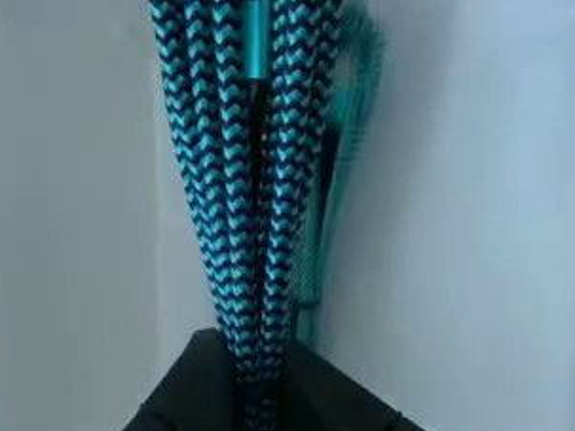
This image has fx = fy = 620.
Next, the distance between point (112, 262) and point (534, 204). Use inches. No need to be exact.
roughly 4in
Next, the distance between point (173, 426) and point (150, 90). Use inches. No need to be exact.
roughly 5in
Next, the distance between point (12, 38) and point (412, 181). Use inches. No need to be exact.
roughly 4in
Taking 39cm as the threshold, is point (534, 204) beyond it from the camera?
nope
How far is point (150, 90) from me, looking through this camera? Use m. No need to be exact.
roughly 0.18m
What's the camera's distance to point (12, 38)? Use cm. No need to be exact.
roughly 13cm
